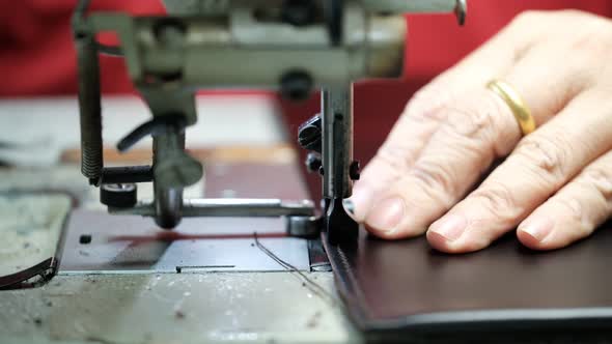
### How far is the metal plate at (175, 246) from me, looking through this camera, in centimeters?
About 37.9 centimeters

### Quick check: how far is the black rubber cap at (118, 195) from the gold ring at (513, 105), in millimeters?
About 146 millimeters

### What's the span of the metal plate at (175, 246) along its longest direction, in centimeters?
About 8.1 centimeters

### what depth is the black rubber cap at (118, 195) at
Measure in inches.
About 14.9 inches

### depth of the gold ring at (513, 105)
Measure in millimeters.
About 411 millimeters

